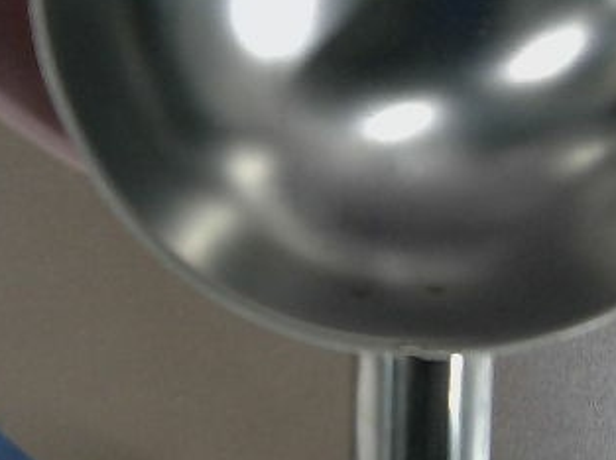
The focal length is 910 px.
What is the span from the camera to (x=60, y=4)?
11.5 centimetres

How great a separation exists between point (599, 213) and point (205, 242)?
49 millimetres

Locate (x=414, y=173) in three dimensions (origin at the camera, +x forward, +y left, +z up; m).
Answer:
(0.108, -0.013, 0.007)

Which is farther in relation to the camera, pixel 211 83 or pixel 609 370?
pixel 609 370

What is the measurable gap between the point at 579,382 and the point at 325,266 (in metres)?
0.244

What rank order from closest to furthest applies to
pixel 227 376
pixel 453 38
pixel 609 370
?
pixel 453 38, pixel 227 376, pixel 609 370

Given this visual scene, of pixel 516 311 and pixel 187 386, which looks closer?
pixel 516 311

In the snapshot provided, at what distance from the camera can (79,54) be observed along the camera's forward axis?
11.5cm

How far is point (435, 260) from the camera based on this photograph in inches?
4.30

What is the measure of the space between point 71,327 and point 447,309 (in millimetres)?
191

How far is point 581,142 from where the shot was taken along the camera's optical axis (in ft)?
0.358

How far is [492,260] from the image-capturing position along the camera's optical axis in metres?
0.110

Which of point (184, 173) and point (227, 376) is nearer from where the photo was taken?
point (184, 173)

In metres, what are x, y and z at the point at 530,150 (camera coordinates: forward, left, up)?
(0.108, -0.027, 0.010)

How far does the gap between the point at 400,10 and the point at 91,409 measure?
22.9 centimetres

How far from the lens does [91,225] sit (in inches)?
10.06

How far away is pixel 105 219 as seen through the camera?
0.255 meters

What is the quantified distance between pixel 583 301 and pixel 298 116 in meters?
0.042

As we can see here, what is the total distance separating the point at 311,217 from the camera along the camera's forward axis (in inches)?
4.35

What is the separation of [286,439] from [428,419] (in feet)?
0.738

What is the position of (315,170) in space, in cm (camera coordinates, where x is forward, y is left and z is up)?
(10.9, -0.1, 0.7)

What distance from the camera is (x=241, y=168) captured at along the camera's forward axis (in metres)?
0.111

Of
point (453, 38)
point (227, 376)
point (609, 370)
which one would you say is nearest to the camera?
point (453, 38)
